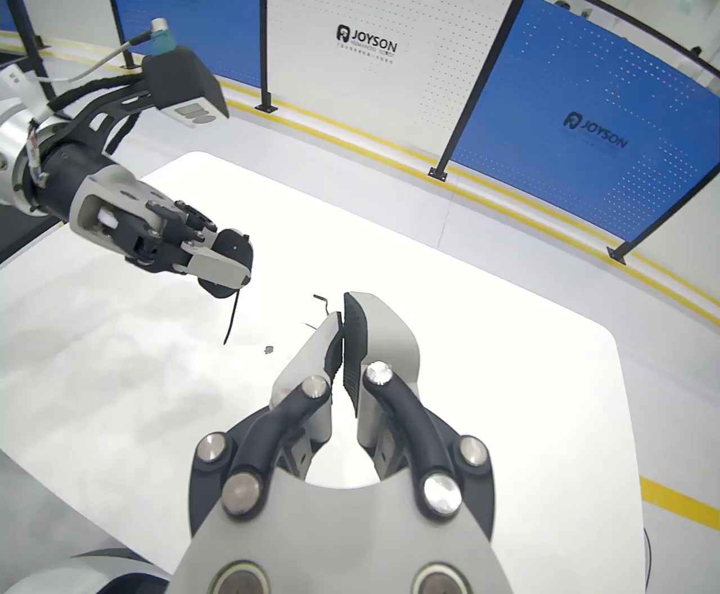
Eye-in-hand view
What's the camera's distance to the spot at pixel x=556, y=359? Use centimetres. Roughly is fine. about 45 cm
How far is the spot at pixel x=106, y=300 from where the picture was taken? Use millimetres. about 360 mm
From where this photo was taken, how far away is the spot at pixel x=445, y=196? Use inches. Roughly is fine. about 75 in
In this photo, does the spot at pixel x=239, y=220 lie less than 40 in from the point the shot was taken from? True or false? true
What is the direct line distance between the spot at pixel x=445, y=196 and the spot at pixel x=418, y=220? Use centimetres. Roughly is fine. about 41 cm
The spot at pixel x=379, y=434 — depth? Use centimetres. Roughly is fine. about 8 cm
